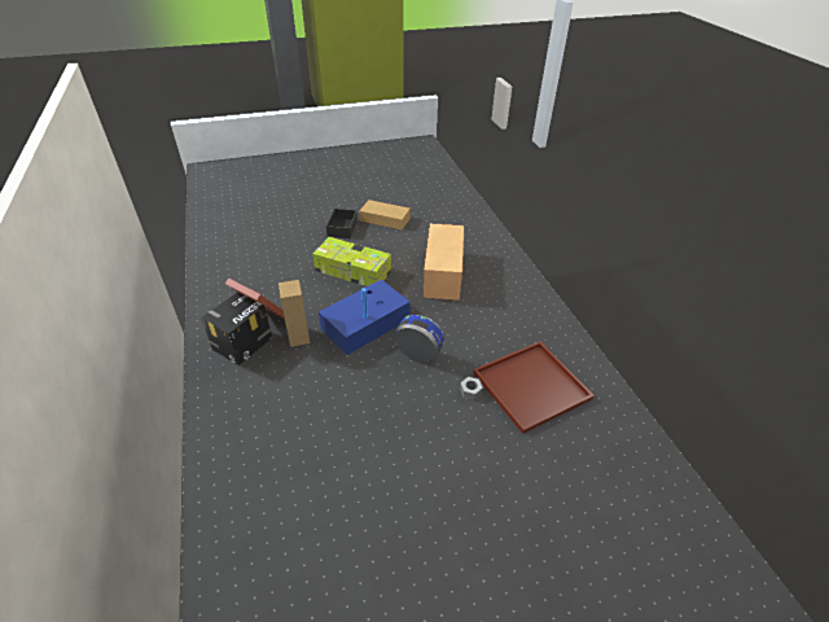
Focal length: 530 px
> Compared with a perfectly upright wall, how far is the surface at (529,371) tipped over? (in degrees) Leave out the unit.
90
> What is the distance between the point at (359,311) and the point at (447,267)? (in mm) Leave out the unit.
195
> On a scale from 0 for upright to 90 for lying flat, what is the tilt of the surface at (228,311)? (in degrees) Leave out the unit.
90
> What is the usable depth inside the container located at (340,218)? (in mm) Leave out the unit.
27
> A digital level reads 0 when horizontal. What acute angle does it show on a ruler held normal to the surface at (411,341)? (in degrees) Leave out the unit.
0
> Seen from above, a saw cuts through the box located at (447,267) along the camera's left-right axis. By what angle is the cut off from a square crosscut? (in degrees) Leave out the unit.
4
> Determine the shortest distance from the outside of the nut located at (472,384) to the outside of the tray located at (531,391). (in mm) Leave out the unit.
8
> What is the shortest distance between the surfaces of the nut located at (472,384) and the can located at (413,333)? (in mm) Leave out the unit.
63
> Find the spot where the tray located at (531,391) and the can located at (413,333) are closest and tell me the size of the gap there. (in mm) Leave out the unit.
66
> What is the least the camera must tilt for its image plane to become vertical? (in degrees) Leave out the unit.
42
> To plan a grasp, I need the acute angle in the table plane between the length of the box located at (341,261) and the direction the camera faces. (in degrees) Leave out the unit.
67
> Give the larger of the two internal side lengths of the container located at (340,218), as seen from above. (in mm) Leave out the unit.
75
